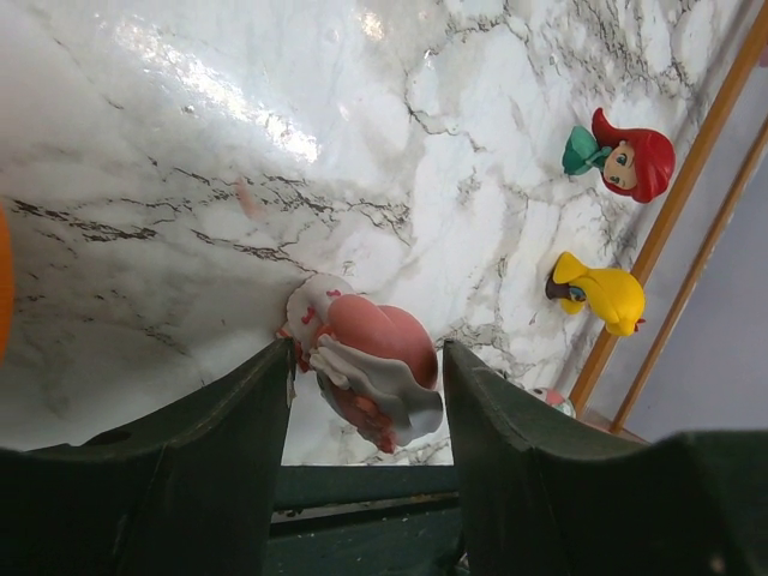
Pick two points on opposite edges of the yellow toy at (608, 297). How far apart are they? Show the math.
Actual size ≈ 5.6 cm
Endpoints: (552, 271), (641, 313)
Size in the image = √((641 − 552)² + (313 − 271)²) = 98 px
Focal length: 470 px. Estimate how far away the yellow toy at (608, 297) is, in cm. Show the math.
Distance = focal length × actual size / size in the image = 470 × 5.6 / 98 = 26.9 cm
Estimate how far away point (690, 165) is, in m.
0.35
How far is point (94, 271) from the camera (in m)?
0.12
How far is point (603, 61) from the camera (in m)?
0.25
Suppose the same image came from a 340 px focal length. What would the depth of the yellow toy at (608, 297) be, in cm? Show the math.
Distance = focal length × actual size / size in the image = 340 × 5.6 / 98 = 19.4 cm
